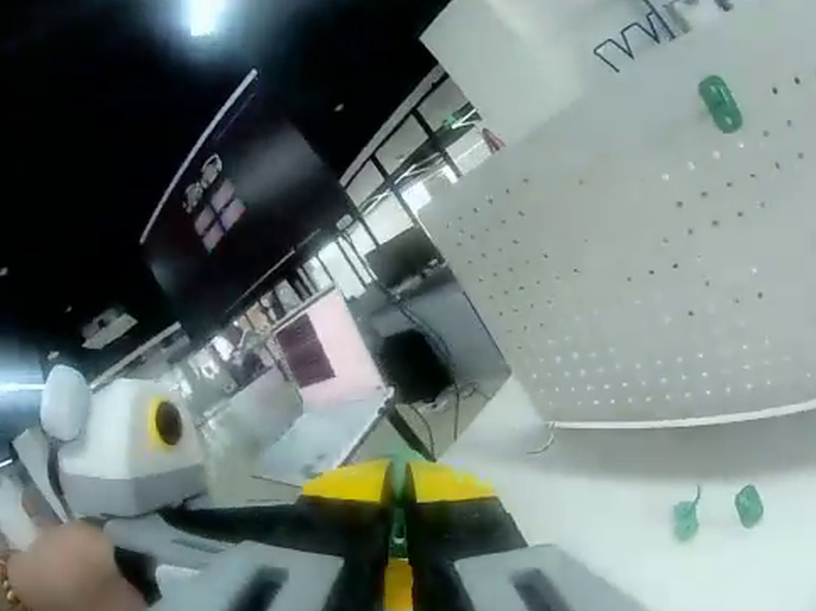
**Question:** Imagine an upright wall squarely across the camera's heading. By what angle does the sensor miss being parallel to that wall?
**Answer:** 8°.

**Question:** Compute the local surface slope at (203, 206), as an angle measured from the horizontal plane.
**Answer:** 90°.

